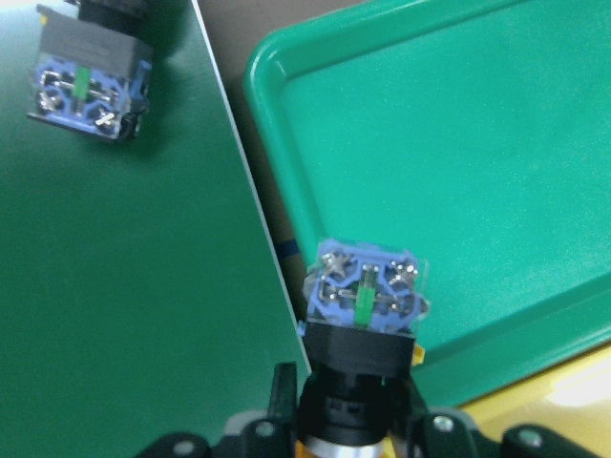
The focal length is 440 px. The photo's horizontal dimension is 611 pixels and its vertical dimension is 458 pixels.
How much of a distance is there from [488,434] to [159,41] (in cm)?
32.3

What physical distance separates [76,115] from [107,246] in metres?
0.06

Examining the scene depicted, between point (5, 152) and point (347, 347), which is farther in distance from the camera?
point (5, 152)

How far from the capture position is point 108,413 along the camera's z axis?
0.20 m

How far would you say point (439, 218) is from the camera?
0.948ft

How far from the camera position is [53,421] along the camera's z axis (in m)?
0.20

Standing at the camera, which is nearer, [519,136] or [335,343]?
[335,343]

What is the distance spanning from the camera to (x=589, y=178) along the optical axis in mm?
301

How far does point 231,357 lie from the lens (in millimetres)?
207

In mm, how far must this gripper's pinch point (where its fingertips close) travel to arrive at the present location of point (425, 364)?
158

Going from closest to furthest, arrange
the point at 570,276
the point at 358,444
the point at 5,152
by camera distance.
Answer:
1. the point at 358,444
2. the point at 5,152
3. the point at 570,276

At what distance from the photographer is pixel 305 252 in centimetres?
25.4

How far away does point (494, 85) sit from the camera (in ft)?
0.93

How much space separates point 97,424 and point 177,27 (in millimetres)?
179

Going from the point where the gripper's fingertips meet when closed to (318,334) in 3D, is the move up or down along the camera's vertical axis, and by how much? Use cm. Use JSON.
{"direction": "up", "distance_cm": 2.5}

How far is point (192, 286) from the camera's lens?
200mm

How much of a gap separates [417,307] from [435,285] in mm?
165

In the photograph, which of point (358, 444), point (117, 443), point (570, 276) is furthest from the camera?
point (570, 276)

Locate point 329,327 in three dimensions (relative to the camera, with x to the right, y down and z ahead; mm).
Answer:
(7, 30, 136)

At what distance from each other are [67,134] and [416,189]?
0.647 feet

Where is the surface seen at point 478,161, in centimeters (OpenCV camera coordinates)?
(11.1, -4.4, 28.8)

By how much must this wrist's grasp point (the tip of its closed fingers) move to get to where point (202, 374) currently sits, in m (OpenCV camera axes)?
(-0.060, 0.010, 0.046)

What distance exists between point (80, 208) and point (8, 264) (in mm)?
38

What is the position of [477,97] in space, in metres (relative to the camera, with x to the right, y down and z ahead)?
(0.108, -0.083, 0.282)

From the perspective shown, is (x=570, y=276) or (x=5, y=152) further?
(x=570, y=276)

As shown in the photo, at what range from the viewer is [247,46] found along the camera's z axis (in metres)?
0.26

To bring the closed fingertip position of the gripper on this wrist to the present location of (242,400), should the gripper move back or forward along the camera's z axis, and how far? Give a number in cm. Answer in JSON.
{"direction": "forward", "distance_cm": 5.1}
